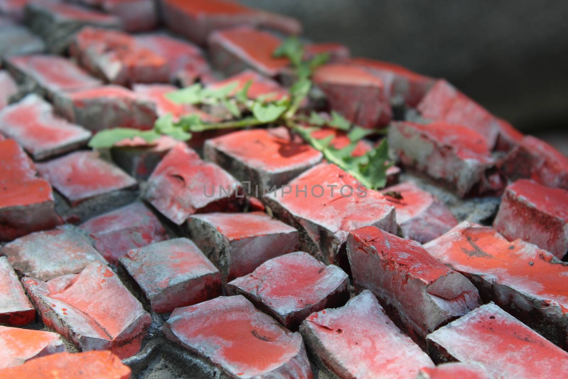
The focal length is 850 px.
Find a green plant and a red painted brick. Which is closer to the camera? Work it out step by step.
Green plant: at (268, 116), depth ~ 70.9 cm
Red painted brick: at (408, 281), depth ~ 53.6 cm
Compare the depths: 53.6 < 70.9
Closer to the camera: red painted brick
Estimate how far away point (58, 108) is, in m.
0.756
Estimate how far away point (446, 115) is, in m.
0.761
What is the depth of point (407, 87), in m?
0.818
